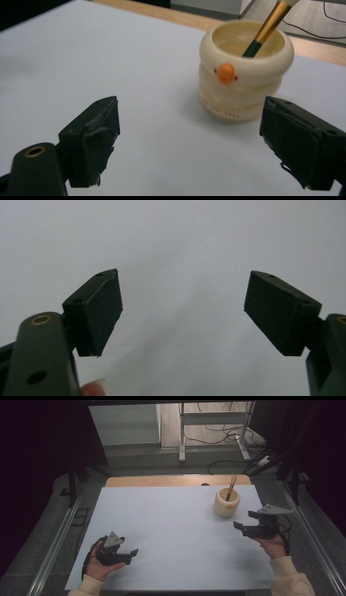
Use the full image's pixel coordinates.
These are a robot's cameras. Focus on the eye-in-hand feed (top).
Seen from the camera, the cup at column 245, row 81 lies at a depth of 18.2 centimetres.
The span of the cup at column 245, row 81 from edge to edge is 10.0 centimetres.
